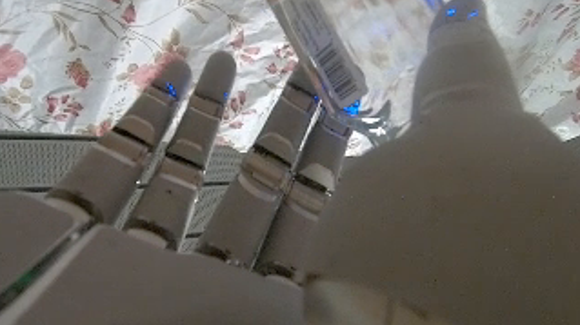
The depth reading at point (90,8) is 19.4 inches.
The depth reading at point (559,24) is 28.2 inches.
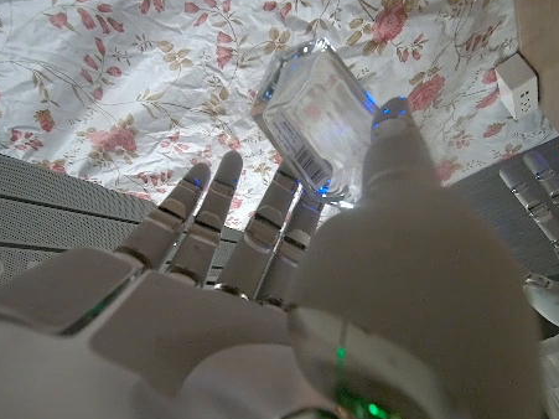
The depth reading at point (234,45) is 18.6 inches.
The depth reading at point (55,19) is 15.2 inches.
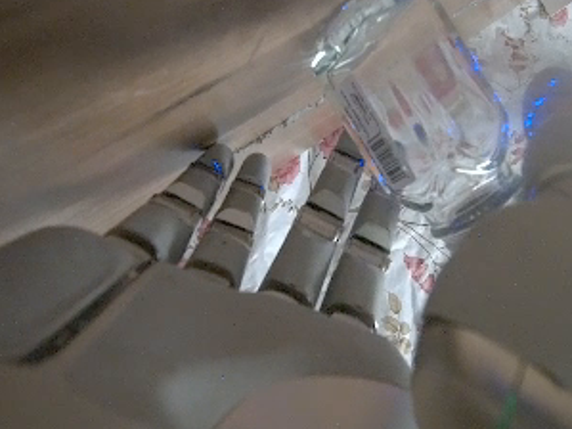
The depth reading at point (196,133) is 6.1 inches.
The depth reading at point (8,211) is 4.6 inches.
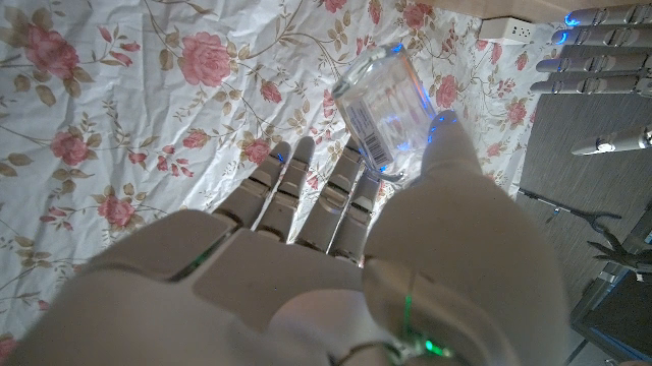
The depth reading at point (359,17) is 18.6 inches.
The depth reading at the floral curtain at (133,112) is 15.0 inches.
